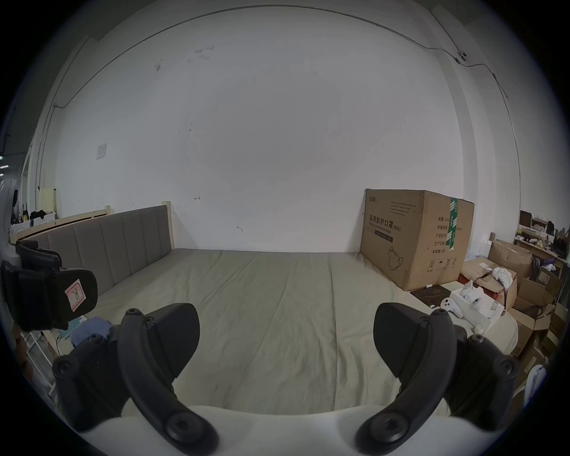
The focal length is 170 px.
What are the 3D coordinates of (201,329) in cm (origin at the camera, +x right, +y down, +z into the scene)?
(-26.8, 32.4, 43.5)

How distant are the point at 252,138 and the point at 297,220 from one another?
0.66 meters

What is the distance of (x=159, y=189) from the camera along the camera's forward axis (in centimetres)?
109.6

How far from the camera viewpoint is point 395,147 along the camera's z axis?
1.07 meters

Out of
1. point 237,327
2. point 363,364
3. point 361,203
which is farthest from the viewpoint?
point 361,203

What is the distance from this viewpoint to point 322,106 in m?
1.00

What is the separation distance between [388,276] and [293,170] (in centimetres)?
90.3

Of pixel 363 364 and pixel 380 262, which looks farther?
pixel 380 262

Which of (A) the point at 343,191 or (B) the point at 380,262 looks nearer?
(B) the point at 380,262

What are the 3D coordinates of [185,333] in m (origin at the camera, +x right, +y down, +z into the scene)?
(-0.054, 0.057, 0.069)

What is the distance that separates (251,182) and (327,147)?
1.945 feet

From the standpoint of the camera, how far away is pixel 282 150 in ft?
3.54

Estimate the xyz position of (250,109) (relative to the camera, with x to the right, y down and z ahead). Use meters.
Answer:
(-0.245, -0.852, 1.003)

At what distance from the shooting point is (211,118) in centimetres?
100.2

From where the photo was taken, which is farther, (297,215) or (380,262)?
(297,215)

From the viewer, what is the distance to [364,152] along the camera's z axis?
108.5 cm

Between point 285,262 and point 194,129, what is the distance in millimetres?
1175

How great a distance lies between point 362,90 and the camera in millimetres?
960

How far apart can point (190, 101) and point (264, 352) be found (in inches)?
64.25

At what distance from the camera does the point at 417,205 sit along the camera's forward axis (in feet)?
2.04

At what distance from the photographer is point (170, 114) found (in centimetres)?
96.5

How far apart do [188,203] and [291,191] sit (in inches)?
30.43

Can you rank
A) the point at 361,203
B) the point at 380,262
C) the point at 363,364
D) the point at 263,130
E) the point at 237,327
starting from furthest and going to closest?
the point at 361,203
the point at 263,130
the point at 380,262
the point at 237,327
the point at 363,364
